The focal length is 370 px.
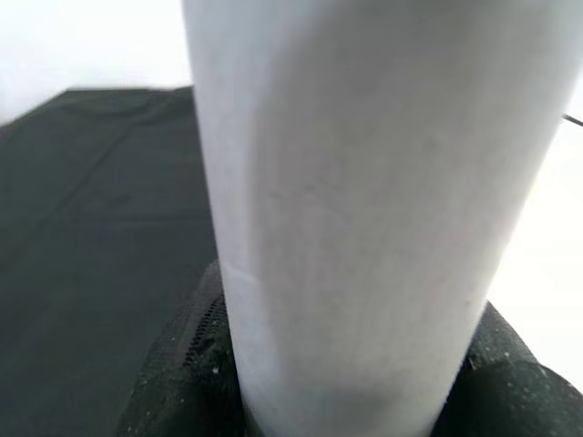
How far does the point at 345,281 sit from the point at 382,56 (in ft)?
0.100

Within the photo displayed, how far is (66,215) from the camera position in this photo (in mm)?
305

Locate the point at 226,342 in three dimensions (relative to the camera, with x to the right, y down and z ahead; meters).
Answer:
(-0.011, 0.022, 0.062)

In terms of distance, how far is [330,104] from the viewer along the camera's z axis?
0.043m

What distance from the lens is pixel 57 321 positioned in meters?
0.214

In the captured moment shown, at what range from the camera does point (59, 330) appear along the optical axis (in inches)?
8.23

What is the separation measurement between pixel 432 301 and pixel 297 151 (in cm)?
3.0

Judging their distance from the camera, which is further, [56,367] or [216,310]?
[56,367]

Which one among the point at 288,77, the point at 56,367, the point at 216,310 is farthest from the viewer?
the point at 56,367

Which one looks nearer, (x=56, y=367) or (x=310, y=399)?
(x=310, y=399)

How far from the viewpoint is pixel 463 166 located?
0.046 metres

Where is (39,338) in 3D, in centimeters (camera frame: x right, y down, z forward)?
(-14.0, 6.9, 20.5)

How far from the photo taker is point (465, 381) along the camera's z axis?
59mm

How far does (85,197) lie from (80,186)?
0.072ft

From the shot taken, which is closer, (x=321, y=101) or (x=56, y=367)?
(x=321, y=101)

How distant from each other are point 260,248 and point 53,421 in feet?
0.587

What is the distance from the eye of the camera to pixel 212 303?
67 millimetres

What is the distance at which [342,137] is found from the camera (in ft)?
0.148

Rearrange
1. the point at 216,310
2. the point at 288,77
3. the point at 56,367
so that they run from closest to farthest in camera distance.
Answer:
the point at 288,77 → the point at 216,310 → the point at 56,367

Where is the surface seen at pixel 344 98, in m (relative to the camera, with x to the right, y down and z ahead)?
(0.006, -0.013, 0.043)

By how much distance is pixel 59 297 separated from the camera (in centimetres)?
23.0
